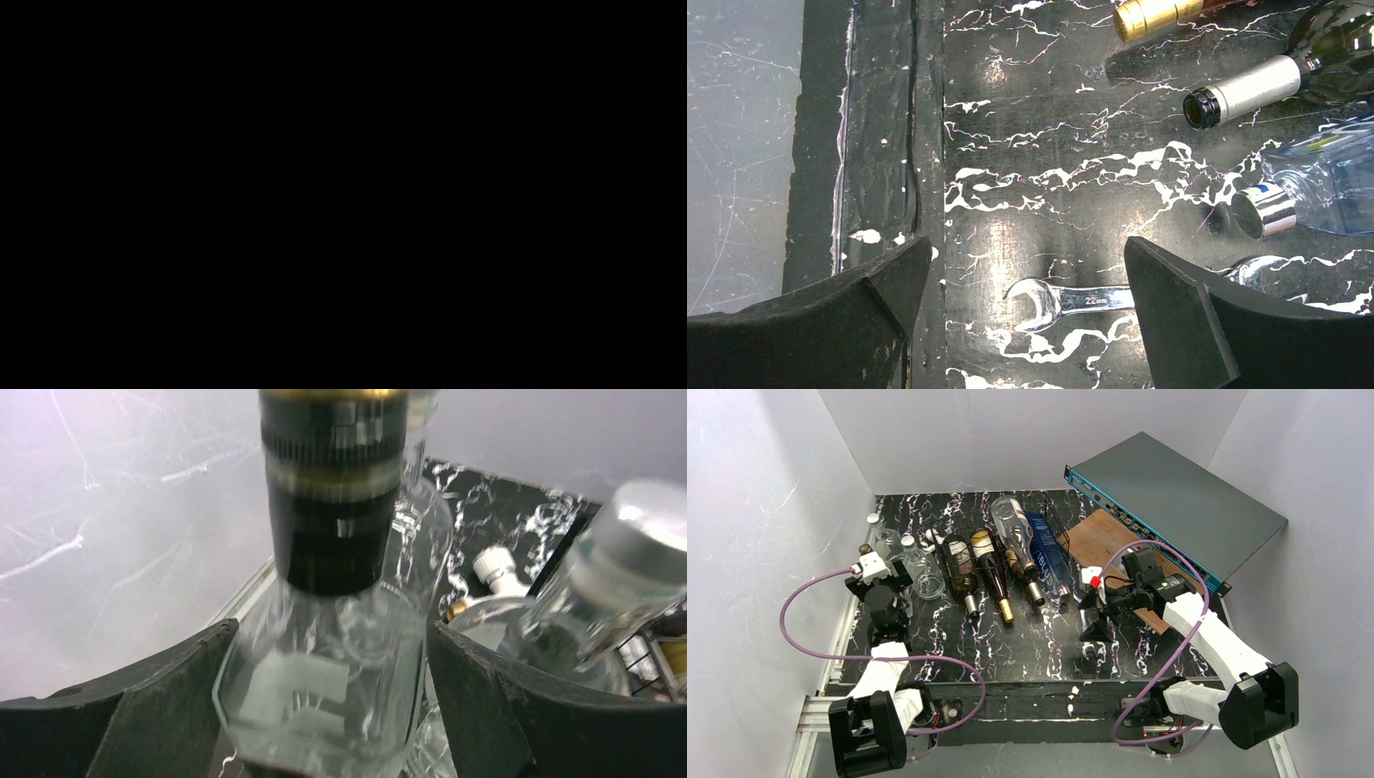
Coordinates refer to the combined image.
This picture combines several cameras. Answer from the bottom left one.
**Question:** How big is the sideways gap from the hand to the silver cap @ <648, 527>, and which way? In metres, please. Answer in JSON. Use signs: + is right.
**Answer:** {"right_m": 0.088}

